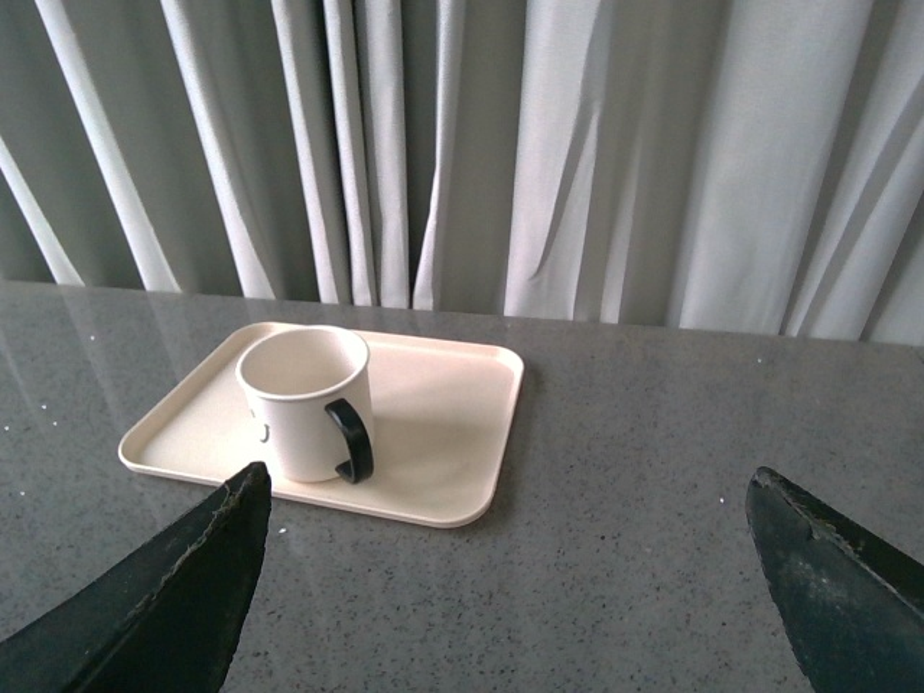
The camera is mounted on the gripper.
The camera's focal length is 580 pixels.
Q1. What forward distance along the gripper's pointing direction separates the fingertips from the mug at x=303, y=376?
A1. 12 in or so.

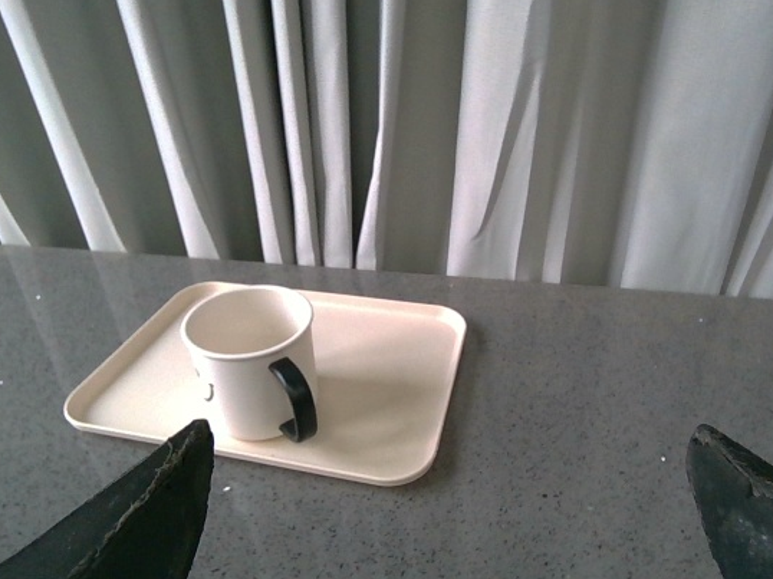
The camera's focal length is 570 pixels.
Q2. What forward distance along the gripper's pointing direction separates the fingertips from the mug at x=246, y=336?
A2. 12 in or so.

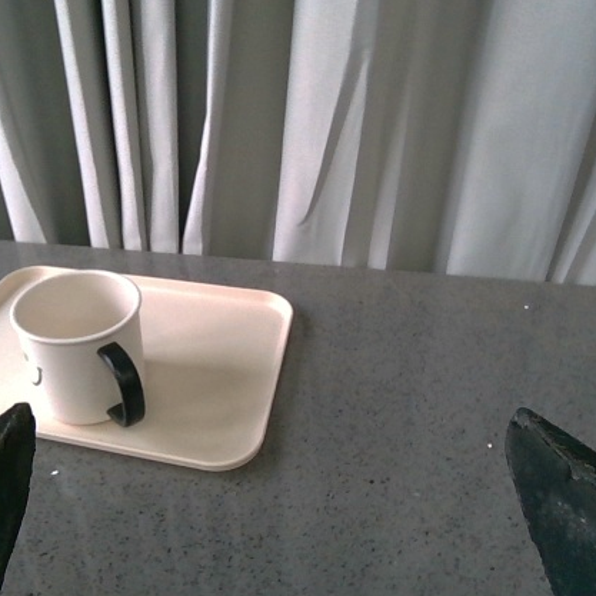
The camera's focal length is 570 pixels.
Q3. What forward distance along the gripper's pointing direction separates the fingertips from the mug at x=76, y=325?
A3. 12 in or so.

